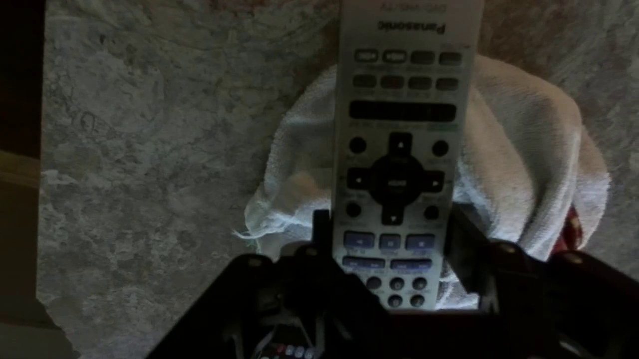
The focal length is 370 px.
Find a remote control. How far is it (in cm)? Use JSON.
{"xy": [407, 38], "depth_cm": 12.6}
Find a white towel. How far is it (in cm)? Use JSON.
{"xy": [531, 166], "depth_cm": 20.9}
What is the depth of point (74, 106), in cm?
21.4
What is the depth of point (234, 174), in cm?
24.5
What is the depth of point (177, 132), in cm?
22.8
